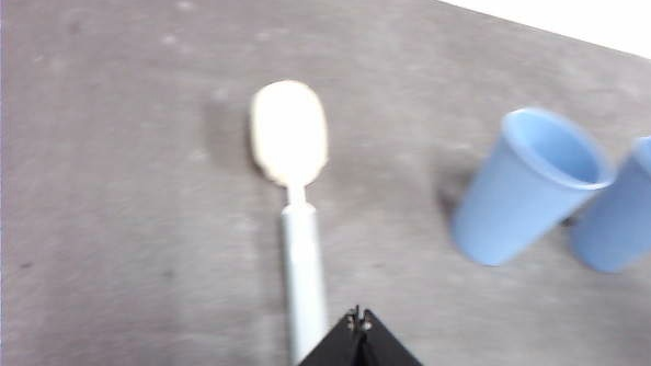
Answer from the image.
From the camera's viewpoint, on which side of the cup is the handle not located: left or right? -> Right.
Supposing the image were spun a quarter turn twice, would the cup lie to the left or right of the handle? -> Left.
